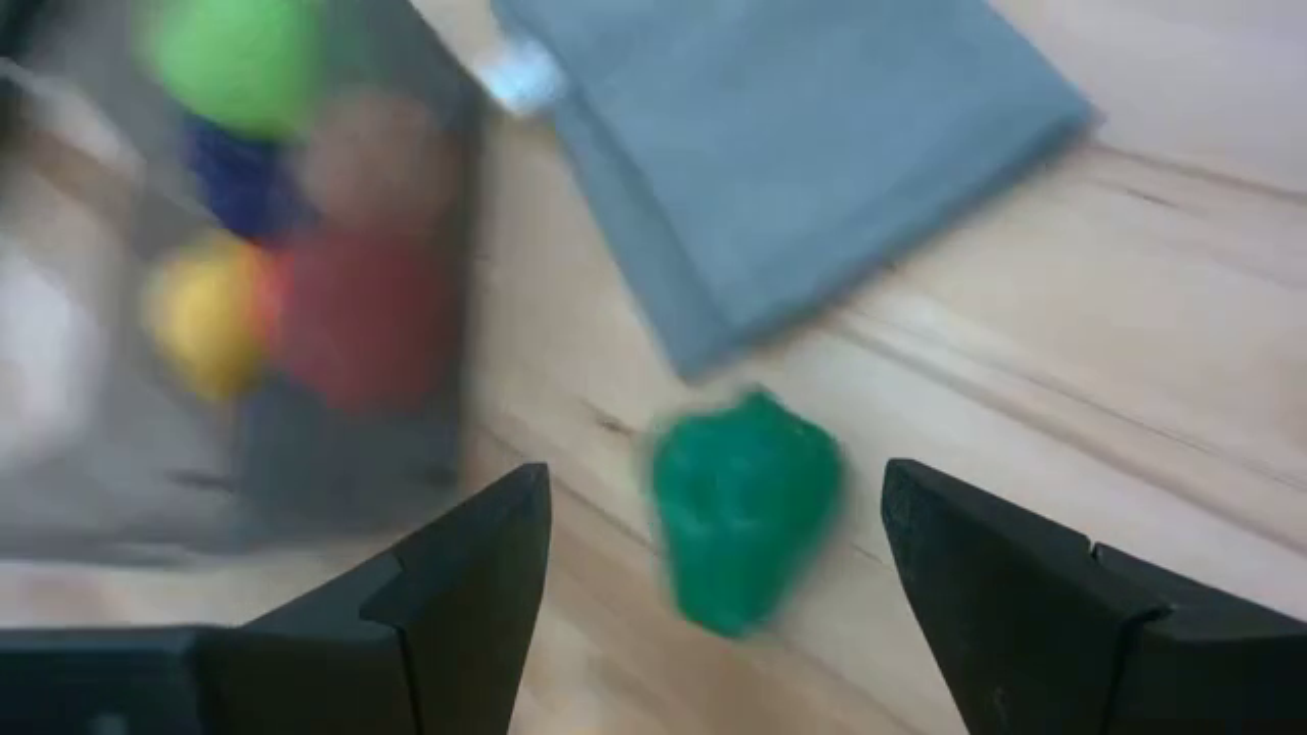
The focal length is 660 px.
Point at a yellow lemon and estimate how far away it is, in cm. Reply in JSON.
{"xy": [201, 295], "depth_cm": 24.4}
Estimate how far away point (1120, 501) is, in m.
0.151
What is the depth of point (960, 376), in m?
0.171
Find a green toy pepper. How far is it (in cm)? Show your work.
Pixel: (746, 460)
Edges: (672, 587), (792, 414)
Apparent size = √((792 - 672)² + (587 - 414)²) = 211 px
Actual size ≈ 4.9 cm
Distance from the camera = focal length · actual size / apparent size = 660 · 4.9 / 211 = 15.3 cm
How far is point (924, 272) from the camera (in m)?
0.179
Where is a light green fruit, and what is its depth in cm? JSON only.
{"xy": [233, 52], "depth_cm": 20.9}
